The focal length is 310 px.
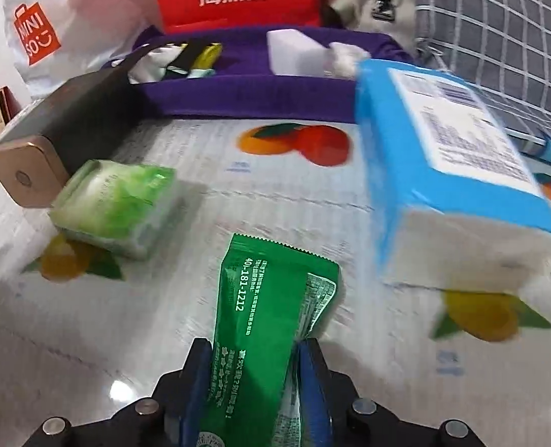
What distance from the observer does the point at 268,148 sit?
224mm

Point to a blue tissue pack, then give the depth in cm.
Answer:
(452, 162), 11.8 cm

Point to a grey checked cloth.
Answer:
(493, 10)

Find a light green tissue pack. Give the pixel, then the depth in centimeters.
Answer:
(117,208), 16.0 centimeters

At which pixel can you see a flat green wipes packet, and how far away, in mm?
(270, 329), 113 mm

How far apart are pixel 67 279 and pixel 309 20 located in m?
0.414

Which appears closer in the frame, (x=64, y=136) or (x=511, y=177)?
(x=511, y=177)

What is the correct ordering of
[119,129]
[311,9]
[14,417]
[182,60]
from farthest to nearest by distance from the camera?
[311,9] → [182,60] → [119,129] → [14,417]

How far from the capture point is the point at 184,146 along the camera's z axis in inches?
9.18

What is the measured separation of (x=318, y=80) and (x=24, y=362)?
0.274 metres

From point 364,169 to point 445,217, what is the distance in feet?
0.352

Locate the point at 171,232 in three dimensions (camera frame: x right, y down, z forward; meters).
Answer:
(-0.059, 0.005, 0.173)

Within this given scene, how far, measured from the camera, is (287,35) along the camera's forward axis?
0.869ft

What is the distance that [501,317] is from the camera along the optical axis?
12.7 centimetres

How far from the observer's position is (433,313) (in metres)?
0.132

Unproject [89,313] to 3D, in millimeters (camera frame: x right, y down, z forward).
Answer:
(-97, 44, 138)

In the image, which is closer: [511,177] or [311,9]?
[511,177]

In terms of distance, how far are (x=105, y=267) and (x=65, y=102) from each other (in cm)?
14.0

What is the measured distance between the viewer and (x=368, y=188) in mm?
193

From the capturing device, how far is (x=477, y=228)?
4.13 inches

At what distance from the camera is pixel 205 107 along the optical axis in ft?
0.821
